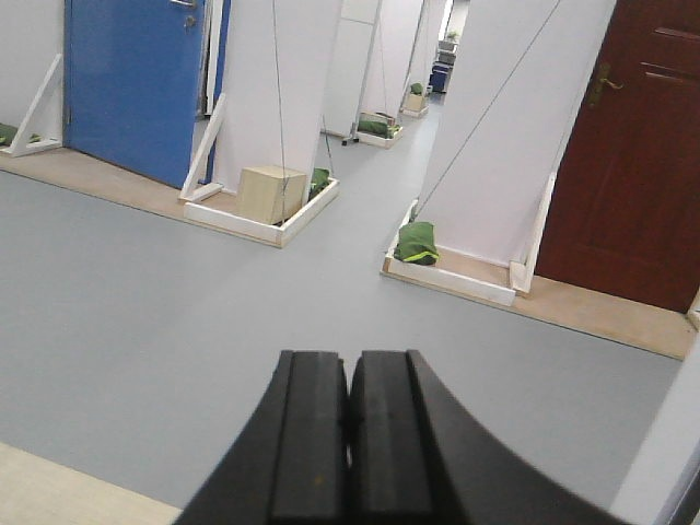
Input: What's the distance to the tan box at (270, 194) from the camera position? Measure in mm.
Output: 2695 mm
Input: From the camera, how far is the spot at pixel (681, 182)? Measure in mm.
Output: 2719 mm
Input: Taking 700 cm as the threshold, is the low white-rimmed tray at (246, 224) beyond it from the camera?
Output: no
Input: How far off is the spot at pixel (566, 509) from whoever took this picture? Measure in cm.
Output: 7.0 cm
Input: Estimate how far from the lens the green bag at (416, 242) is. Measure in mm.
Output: 2654 mm
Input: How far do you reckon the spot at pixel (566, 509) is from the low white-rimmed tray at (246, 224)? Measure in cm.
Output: 270.9 cm
